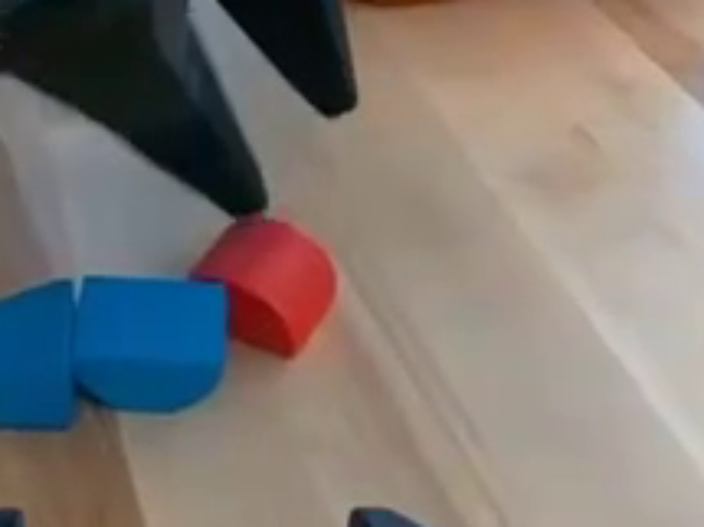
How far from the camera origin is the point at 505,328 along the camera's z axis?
1.011 feet

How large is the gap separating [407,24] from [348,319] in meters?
0.169

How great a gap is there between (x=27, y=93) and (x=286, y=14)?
11.7 centimetres

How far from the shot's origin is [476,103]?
39.5cm

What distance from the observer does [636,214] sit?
0.354 m

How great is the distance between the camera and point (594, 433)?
282 millimetres

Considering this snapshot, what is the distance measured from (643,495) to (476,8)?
9.29 inches

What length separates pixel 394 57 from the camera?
1.359ft

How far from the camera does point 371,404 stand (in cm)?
28.0

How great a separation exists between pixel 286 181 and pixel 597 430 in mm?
125

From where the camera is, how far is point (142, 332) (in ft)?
0.856

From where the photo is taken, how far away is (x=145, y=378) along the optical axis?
259mm

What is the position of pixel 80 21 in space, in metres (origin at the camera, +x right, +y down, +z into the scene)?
(-0.060, -0.054, 0.233)

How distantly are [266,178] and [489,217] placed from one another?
0.228 feet

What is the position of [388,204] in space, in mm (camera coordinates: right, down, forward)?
(9, -18, 346)

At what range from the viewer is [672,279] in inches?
13.06

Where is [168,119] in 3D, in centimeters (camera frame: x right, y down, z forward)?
(-4.5, -3.5, 25.8)
